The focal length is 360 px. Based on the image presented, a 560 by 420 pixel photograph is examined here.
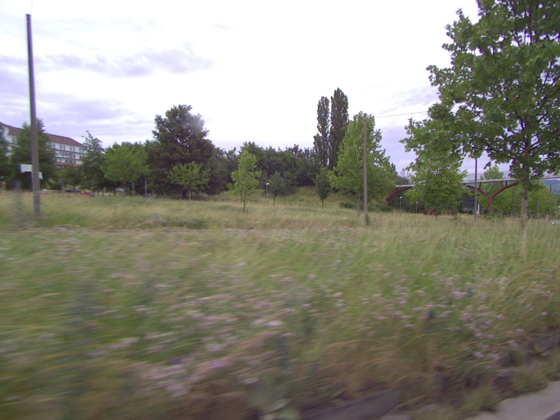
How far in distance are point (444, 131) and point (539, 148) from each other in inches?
106

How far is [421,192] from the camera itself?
175 feet

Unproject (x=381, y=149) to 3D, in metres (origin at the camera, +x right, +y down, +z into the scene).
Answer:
(10.96, -6.25, 39.14)

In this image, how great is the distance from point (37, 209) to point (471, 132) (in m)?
20.9

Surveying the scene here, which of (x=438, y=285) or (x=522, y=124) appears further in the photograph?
(x=522, y=124)

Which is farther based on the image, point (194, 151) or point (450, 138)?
point (194, 151)

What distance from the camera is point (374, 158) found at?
40.3 metres

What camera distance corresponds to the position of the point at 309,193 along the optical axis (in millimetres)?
77110

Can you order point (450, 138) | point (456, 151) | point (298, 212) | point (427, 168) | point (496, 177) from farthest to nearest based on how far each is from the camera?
point (496, 177), point (427, 168), point (298, 212), point (456, 151), point (450, 138)

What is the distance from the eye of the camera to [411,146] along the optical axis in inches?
491

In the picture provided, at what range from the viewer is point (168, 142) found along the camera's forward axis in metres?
53.4

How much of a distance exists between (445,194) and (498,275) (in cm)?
5395

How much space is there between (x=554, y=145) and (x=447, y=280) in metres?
12.0

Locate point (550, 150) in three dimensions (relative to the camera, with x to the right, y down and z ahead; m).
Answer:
(9.34, -1.97, 12.71)

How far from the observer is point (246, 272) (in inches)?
153

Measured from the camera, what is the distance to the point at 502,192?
73.8 metres

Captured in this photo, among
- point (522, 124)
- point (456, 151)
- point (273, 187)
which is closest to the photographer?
point (522, 124)

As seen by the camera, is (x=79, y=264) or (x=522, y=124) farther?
(x=522, y=124)

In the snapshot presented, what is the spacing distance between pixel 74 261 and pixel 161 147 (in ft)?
182

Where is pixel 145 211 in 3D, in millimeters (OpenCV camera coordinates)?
(-9516, 66, 24713)

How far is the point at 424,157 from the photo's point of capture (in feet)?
39.9

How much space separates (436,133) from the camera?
41.0 feet

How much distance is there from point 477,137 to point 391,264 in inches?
395
